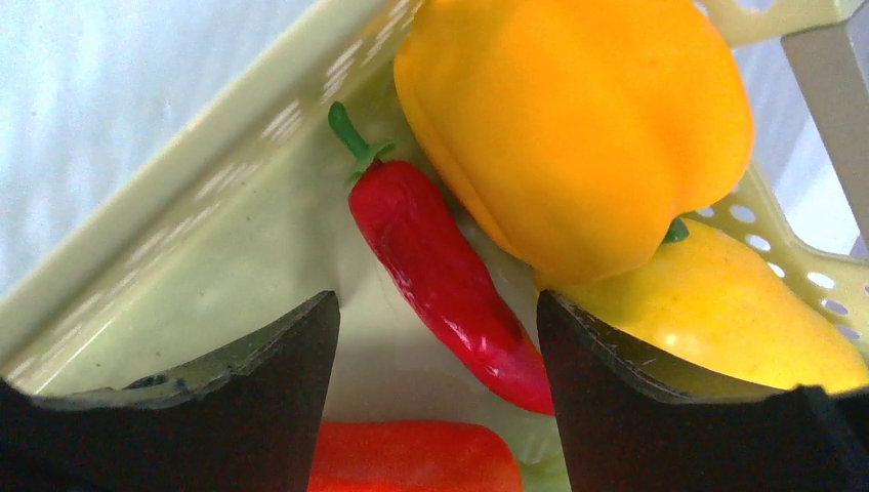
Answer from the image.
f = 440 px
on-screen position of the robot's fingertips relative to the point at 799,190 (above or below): below
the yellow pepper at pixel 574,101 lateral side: right
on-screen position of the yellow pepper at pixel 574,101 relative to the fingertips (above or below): above
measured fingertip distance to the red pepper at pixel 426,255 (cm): 3
